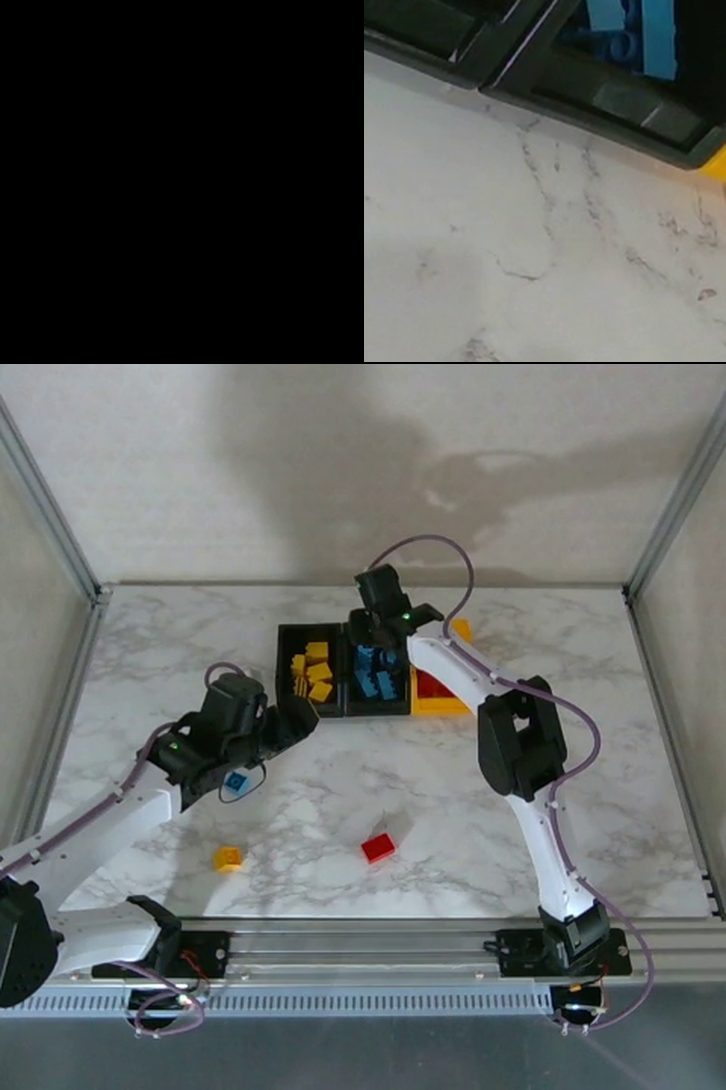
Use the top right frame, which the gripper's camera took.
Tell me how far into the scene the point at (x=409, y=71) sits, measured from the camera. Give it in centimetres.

27.3

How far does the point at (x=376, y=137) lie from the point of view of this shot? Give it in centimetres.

26.2

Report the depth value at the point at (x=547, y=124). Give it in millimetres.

315

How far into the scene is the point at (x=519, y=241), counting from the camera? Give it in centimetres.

30.0

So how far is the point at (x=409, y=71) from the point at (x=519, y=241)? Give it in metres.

0.082

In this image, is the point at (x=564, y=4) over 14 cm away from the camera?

Yes.

